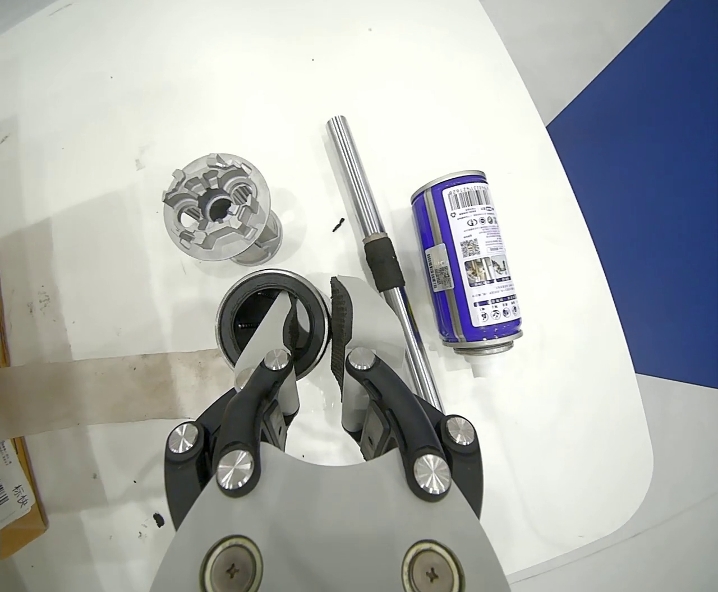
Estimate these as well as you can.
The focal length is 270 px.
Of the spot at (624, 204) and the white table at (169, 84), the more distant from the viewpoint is the spot at (624, 204).
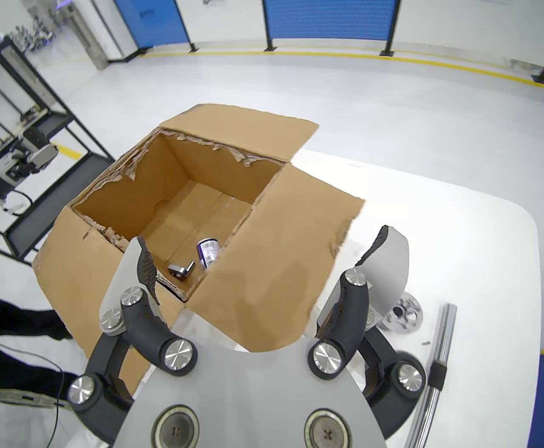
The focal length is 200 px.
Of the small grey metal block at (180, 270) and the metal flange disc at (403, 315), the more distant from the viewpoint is the small grey metal block.
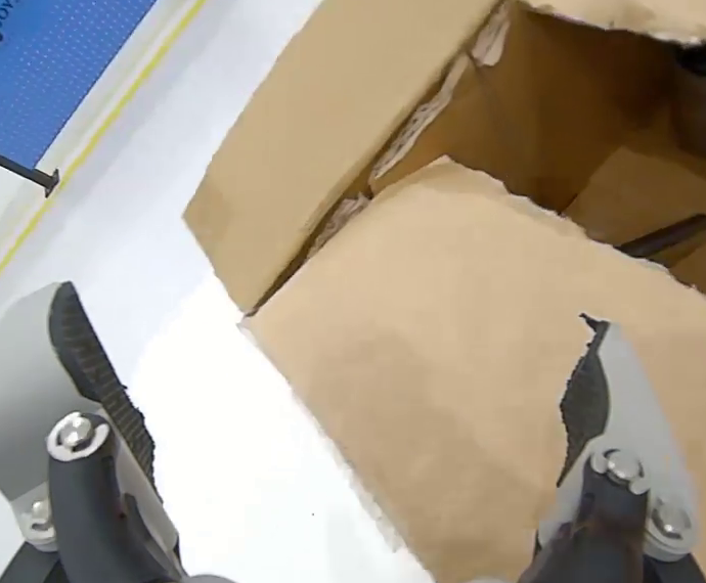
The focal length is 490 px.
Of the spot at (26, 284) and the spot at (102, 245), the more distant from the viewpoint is the spot at (26, 284).
